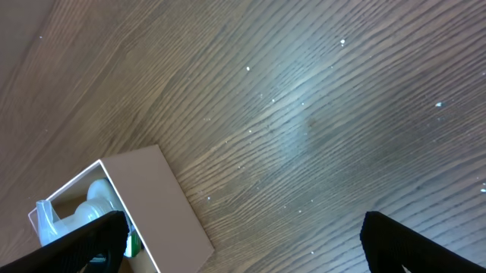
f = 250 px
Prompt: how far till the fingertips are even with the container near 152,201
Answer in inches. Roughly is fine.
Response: Approx. 7 inches.

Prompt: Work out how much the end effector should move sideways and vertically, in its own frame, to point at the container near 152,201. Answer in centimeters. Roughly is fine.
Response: Left: 12 centimeters, then down: 14 centimeters.

